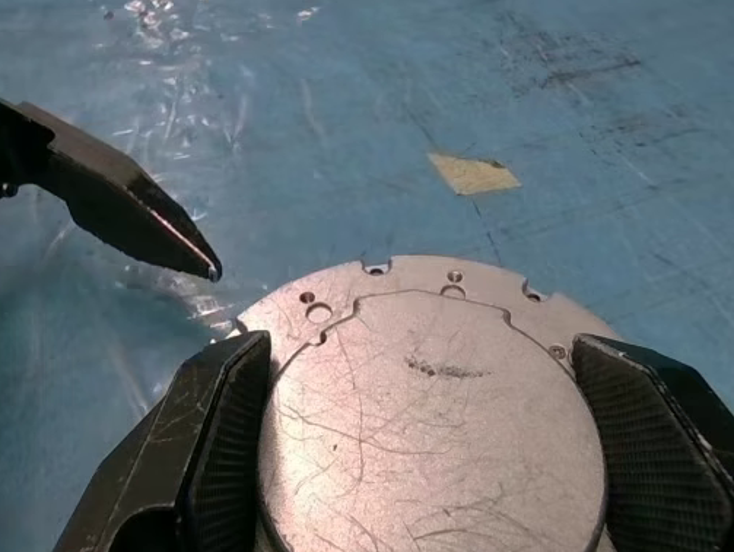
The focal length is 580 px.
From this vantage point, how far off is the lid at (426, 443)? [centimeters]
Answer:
Roughly 8.6cm
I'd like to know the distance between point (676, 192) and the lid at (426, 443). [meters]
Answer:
Roughly 0.161m
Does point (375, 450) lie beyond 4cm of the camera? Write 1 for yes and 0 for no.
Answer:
1
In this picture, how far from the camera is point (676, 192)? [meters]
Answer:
Roughly 0.201m
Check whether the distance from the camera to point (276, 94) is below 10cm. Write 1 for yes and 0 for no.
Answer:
0
